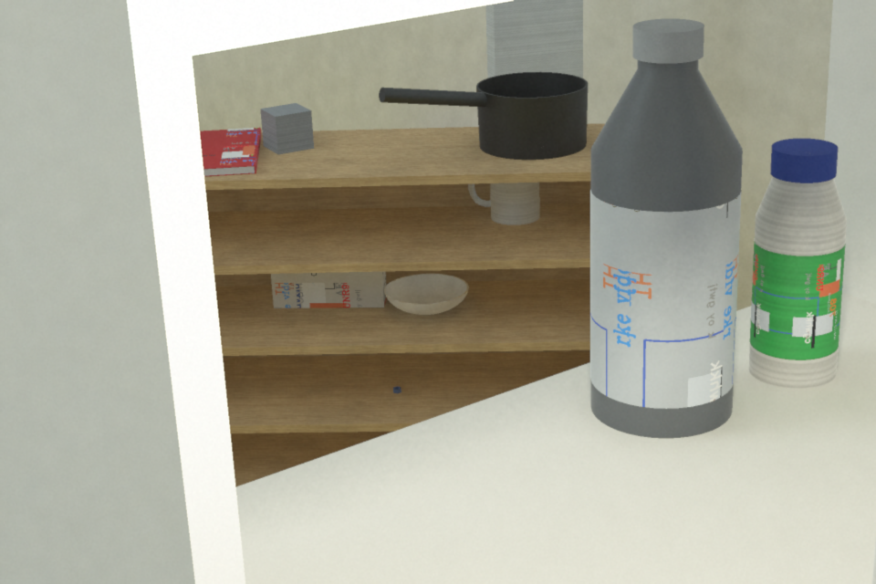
- Euclidean the spot at (501, 323)–the bottle near (664, 245): 1.650m
- the spot at (850, 298) or the spot at (539, 450) farther away: the spot at (850, 298)
- camera depth of the bottle near (664, 245): 0.616m
- Euclidean distance the spot at (829, 87) to the spot at (850, 298): 0.116m
- farther object (the spot at (501, 323) | the spot at (362, 457)): the spot at (501, 323)
